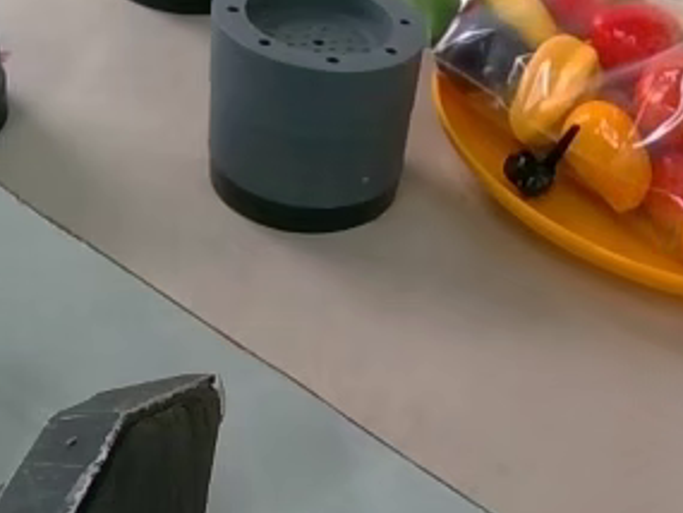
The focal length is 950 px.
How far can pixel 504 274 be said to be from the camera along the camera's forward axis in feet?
1.206

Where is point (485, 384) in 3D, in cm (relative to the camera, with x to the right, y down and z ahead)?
(4.9, 4.4, 32.0)

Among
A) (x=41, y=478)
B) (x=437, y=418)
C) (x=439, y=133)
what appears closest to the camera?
(x=41, y=478)

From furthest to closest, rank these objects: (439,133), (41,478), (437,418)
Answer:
(439,133) > (437,418) > (41,478)

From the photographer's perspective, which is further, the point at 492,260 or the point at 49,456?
the point at 492,260

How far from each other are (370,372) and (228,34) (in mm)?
127

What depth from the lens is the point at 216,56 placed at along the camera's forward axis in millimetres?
355

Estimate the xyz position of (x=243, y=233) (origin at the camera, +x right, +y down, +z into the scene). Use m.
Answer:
(-0.036, -0.008, 0.365)

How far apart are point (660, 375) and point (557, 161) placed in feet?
0.342

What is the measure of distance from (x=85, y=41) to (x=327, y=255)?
17.1 centimetres

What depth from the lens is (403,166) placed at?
41.4cm

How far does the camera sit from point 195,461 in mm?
95

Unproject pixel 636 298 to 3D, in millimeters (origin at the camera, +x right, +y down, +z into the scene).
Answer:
(116, 16, 364)

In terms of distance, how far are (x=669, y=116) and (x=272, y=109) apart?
0.160 m

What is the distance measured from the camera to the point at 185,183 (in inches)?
15.12

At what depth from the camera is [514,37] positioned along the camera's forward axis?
0.414 meters

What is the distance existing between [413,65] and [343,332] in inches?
3.97

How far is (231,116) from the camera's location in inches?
14.10

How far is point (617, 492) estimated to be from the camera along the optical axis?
0.285 m

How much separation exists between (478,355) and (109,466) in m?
0.267

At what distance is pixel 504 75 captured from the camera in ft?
1.355

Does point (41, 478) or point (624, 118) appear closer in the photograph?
point (41, 478)
